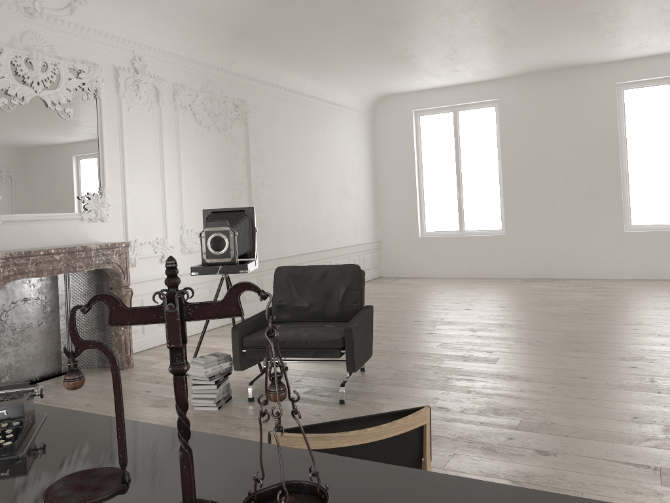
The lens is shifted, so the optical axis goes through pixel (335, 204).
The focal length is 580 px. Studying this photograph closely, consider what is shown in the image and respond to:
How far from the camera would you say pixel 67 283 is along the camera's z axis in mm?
5681

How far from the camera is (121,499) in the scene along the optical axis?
3.77 ft

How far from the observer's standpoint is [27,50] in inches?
212

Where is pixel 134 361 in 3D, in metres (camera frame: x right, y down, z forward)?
(-2.07, 1.61, 5.97)

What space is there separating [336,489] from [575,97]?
10625 millimetres

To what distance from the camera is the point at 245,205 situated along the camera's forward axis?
27.0 feet

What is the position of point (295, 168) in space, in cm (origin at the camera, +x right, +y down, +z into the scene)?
(-65, -60, 948)

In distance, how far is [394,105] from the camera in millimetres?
12149

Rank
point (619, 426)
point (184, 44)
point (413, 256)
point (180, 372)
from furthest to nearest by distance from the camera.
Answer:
1. point (413, 256)
2. point (184, 44)
3. point (619, 426)
4. point (180, 372)

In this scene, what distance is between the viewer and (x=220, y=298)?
763 cm

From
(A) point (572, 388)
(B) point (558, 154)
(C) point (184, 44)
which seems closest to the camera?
(A) point (572, 388)

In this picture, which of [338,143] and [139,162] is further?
[338,143]

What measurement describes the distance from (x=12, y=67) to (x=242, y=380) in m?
3.50

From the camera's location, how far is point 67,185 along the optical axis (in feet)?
18.7

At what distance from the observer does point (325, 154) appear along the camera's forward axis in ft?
34.2

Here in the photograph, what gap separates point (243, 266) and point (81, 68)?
8.97 feet

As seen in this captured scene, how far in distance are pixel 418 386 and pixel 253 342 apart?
1.38 metres

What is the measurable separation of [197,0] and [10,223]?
302 centimetres

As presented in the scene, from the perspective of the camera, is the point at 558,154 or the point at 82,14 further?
the point at 558,154

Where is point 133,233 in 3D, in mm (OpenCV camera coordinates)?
(-2233, 313, 6399)

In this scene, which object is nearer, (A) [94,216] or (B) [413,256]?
(A) [94,216]

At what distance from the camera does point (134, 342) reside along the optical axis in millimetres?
6310

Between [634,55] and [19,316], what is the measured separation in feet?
32.1
